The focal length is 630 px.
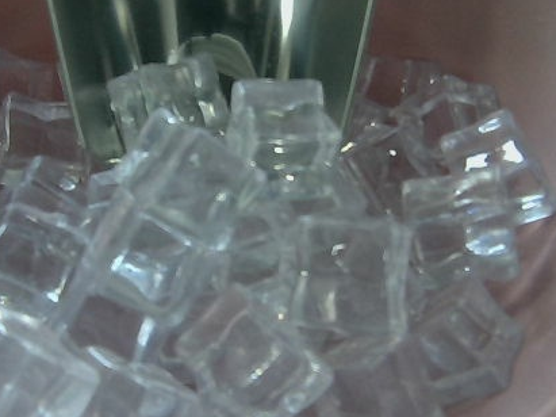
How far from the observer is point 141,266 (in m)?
0.157

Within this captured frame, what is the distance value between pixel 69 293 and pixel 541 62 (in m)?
0.142

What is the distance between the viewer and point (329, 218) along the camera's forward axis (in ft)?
0.572

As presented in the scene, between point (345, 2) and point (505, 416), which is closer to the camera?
point (505, 416)

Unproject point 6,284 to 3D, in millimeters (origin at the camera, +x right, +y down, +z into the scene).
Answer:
(-67, 19, 151)

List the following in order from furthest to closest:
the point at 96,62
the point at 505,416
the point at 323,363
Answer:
the point at 96,62, the point at 323,363, the point at 505,416

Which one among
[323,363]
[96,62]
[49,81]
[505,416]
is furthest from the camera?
[49,81]

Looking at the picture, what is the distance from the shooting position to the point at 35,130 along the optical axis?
179 mm

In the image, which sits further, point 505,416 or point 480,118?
point 480,118

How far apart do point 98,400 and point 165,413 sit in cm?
1.4

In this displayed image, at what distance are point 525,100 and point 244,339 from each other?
107 mm

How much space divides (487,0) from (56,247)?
0.144 metres

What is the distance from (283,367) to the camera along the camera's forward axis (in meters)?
0.151

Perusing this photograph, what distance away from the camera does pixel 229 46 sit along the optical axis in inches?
7.30

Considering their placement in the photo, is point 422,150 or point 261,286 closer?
point 261,286

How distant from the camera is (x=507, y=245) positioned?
173 mm

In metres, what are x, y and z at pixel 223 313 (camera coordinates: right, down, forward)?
(-0.013, 0.026, 0.156)

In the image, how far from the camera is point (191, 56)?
7.19 inches

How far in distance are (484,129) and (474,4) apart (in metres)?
0.041

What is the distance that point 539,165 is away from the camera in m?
0.181

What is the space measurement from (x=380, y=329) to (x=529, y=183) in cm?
5.9

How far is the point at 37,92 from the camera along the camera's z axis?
0.193 meters

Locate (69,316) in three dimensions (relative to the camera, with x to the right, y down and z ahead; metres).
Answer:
(-0.051, 0.026, 0.151)
